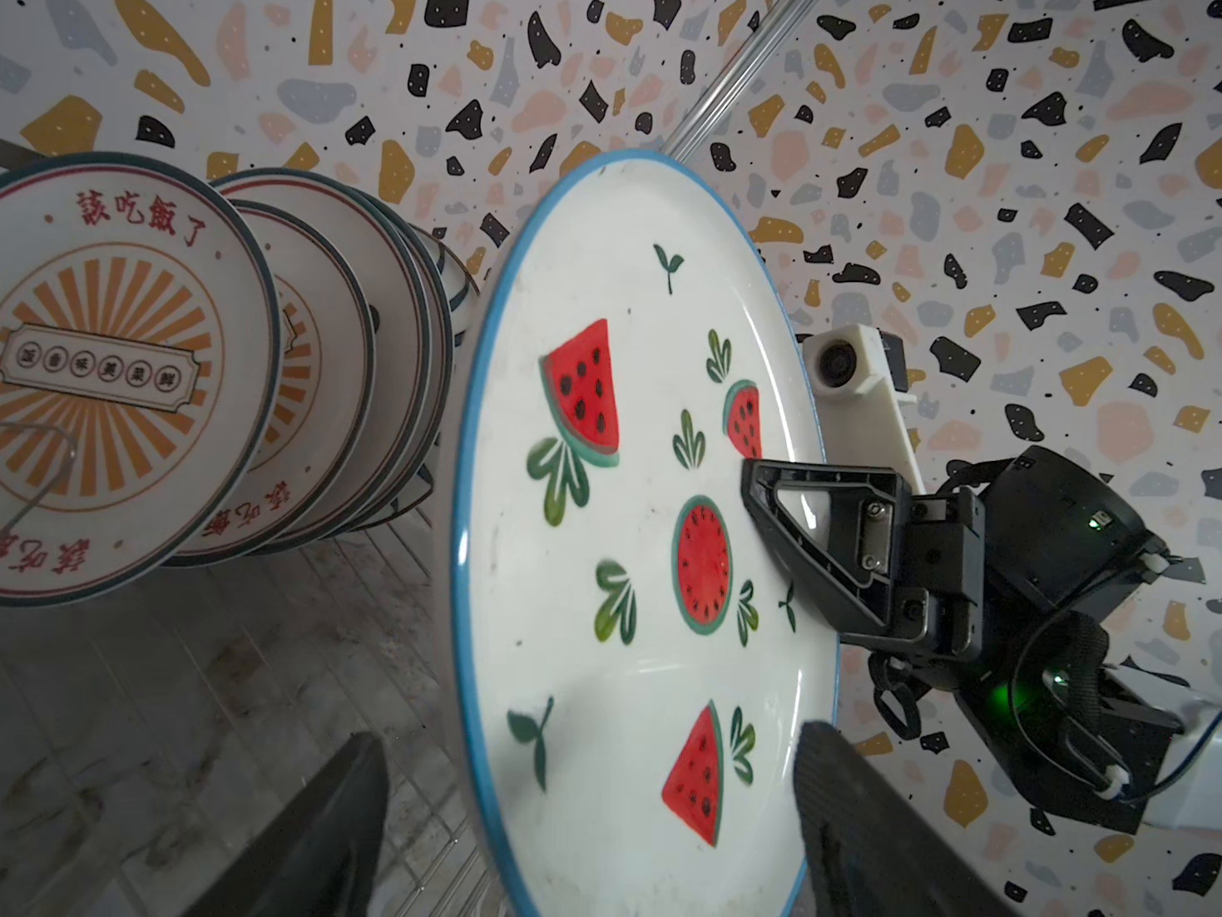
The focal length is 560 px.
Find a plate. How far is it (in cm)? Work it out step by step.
Location: (108, 263)
Edges: (22, 170), (123, 581)
Size in the image = sqrt((123 - 22)^2 + (581 - 170)^2) = 423 px
True size: about 17.7 cm
Depth = focal length * true size / size in the image = 560 * 17.7 / 423 = 23.4 cm
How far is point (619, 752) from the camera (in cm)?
12.9
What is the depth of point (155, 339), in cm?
24.6
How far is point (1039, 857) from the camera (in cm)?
60.8
